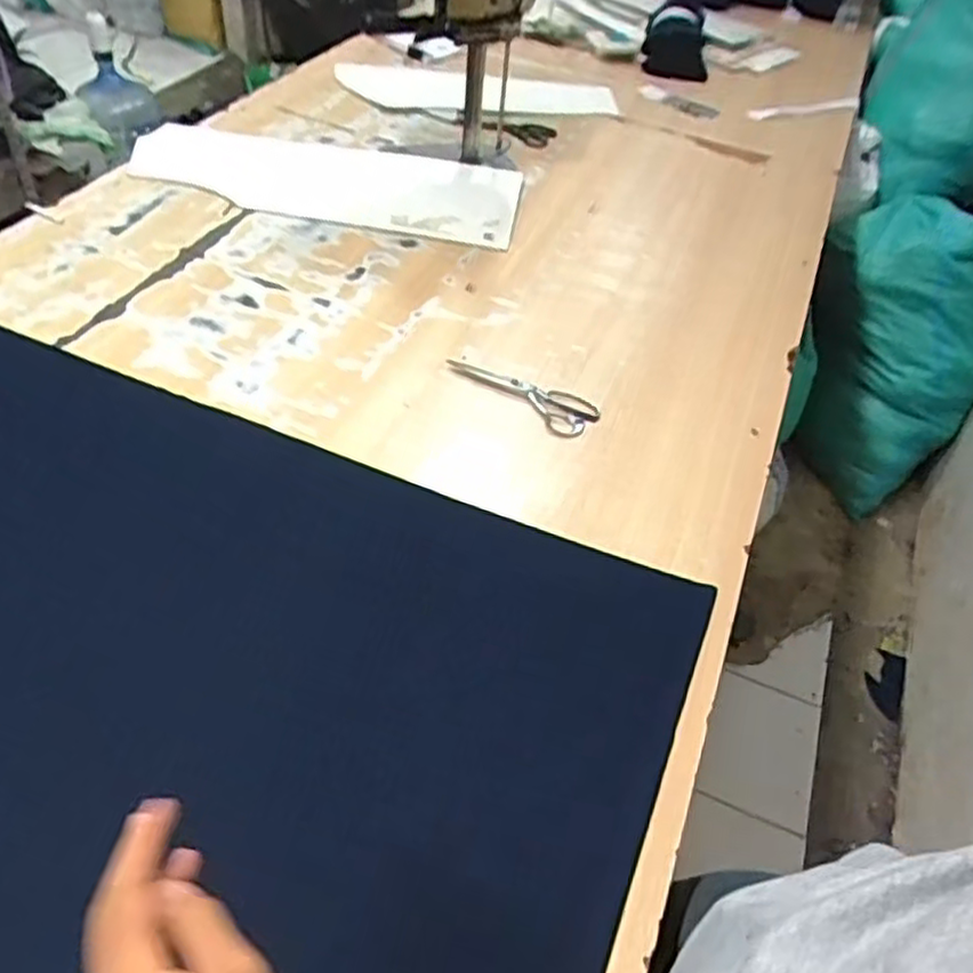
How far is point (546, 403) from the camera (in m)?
1.075
